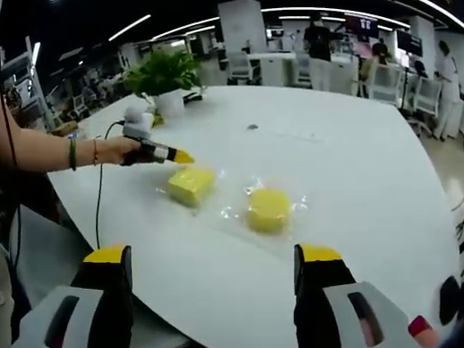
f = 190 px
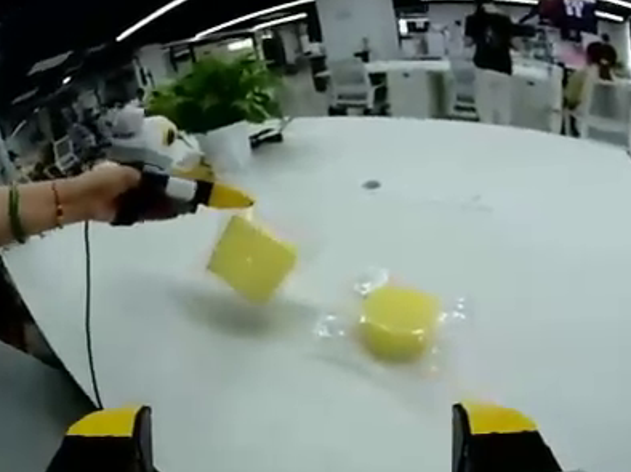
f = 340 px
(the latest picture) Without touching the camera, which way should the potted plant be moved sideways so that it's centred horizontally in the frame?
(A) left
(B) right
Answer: (B) right
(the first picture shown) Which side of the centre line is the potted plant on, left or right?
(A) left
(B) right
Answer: (A) left
